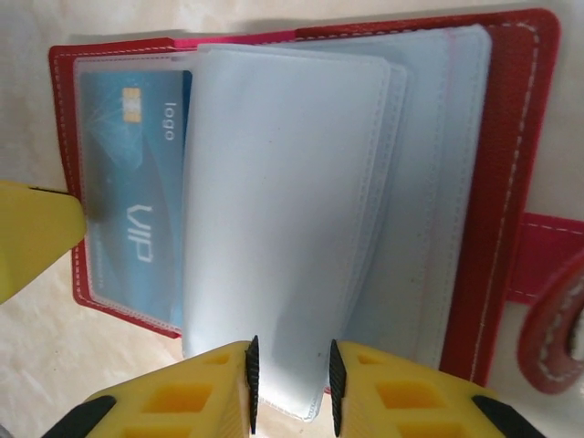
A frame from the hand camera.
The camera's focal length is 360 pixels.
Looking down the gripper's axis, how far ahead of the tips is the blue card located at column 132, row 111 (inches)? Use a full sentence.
Along the tool axis, the blue card located at column 132, row 111 sits beyond the tool tip by 2.2 inches.
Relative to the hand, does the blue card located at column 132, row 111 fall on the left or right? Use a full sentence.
To bring the tool in line with the blue card located at column 132, row 111, nudge it left.
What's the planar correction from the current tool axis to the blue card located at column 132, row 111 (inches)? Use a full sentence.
To center the blue card located at column 132, row 111 on the tool axis, the gripper moves 2.1 inches left and 2.1 inches up.
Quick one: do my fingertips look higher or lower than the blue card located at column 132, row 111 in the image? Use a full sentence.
The fingertips are lower in the image.
